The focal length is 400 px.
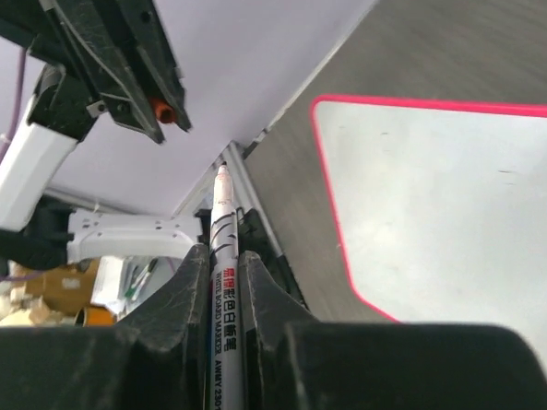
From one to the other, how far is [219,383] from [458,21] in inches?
24.80

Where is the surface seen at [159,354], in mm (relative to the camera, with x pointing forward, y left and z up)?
(44, 13, -17)

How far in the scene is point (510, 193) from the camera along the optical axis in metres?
0.289

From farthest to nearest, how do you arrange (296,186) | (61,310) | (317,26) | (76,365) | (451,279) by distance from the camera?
1. (61,310)
2. (317,26)
3. (296,186)
4. (451,279)
5. (76,365)

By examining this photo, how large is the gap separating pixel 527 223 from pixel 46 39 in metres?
0.401

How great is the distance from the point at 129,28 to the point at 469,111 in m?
0.238

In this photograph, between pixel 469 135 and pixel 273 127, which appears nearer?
pixel 469 135

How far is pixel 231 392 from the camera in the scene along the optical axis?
0.091 metres

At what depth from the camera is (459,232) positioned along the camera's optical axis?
343mm

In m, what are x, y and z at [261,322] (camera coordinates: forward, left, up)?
(0.078, 0.003, -0.023)

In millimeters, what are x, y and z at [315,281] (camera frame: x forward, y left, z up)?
(627, -62, -118)

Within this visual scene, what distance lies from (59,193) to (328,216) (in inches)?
23.67

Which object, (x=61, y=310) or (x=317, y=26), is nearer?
(x=317, y=26)

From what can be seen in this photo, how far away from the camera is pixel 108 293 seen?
1.067m

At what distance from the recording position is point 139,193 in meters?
0.940

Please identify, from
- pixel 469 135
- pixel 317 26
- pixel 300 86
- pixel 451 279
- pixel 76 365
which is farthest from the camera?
pixel 300 86

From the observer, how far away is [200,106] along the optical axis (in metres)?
0.830

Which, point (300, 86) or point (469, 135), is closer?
point (469, 135)

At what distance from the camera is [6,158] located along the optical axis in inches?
16.14

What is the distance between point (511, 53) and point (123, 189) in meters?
0.773

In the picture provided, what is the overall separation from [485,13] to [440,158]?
1.156 ft

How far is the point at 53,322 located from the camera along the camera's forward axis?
2846 mm

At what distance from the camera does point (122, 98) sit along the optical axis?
0.897ft
